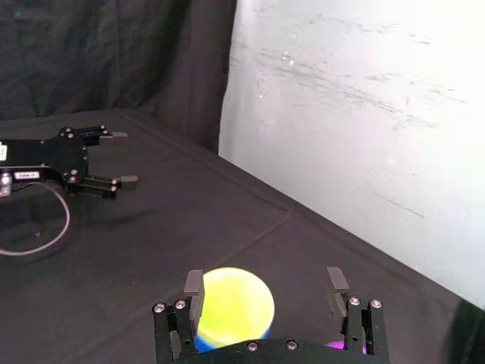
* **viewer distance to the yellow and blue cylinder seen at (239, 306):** 8.6 inches.
